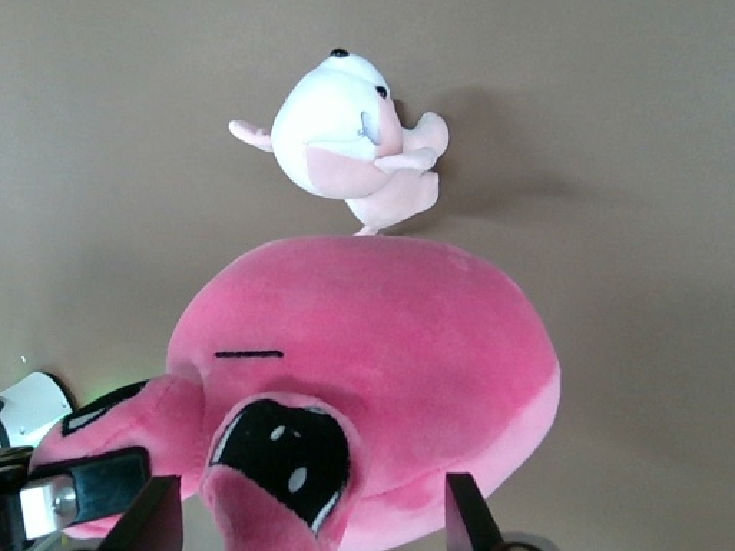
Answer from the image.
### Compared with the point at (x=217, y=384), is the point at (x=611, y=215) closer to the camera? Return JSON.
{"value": false}

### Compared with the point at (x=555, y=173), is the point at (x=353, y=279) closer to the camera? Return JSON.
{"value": true}

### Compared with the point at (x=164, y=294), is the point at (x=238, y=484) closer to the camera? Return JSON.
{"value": true}

